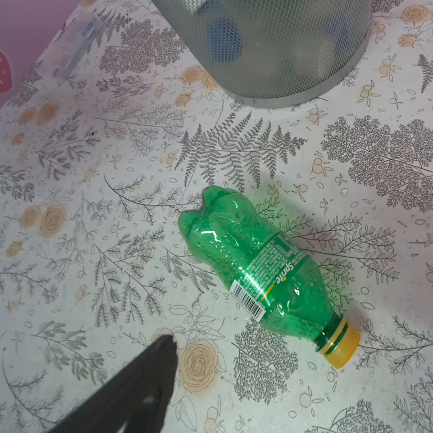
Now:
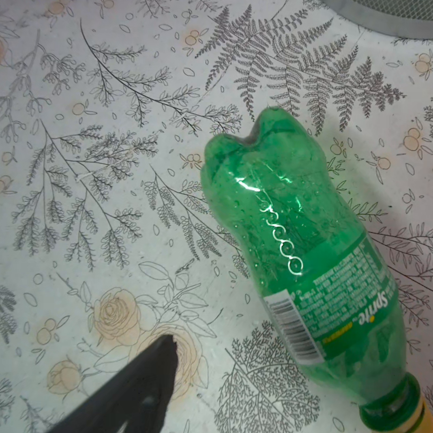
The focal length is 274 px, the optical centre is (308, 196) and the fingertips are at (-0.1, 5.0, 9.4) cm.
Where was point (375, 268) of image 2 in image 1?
[283, 251]
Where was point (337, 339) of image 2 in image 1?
[267, 295]
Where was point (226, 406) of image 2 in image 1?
[240, 378]
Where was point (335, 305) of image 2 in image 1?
[261, 277]
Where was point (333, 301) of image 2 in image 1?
[259, 275]
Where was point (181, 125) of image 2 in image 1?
[175, 214]
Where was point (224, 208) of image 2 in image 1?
[197, 252]
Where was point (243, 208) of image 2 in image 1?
[204, 246]
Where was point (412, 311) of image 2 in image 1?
[343, 275]
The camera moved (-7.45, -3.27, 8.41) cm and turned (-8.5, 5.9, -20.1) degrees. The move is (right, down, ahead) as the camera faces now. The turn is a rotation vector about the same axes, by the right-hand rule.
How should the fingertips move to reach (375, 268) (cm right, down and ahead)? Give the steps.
Same point in image 1: (283, 251)
Lens distortion: small
With the camera's turn undone = (283, 251) rotated by (8.5, -5.9, 20.1) degrees = (245, 194)
Parallax in x = 245 - 375 = -130 px
Pixels from centre = 245 - 308 = -63 px
Depth = (focal length * move right - pixels from centre * move ahead) / parallax = (274 * (-7.45) - (-63) * 8.41) / (-130) = (-2041.3 - (-529.83)) / (-130) = -1511.47 / (-130) = 11.6 cm
Right of the camera: about 2.8 cm
Down from the camera: about 2.9 cm
Offset = (right, down, depth) - fingertips = (2.8, 2.9, 11.6) - (-0.1, 5.0, 9.4) = (2.9, -2.1, 2.2) cm
Between the fingers? no
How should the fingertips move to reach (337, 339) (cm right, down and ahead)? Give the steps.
Same point in image 1: (267, 295)
Lens distortion: small
With the camera's turn undone = (267, 295) rotated by (8.5, -5.9, 20.1) degrees = (216, 229)
Parallax in x = 216 - 337 = -121 px
Pixels from centre = 216 - 308 = -92 px
Depth = (focal length * move right - pixels from centre * move ahead) / parallax = (274 * (-7.45) - (-92) * 8.41) / (-121) = (-2041.3 - (-773.72)) / (-121) = -1267.58 / (-121) = 10.5 cm
Right of the camera: about 1.1 cm
Down from the camera: about 5.2 cm
Offset = (right, down, depth) - fingertips = (1.1, 5.2, 10.5) - (-0.1, 5.0, 9.4) = (1.2, 0.2, 1.1) cm
Between the fingers? maybe
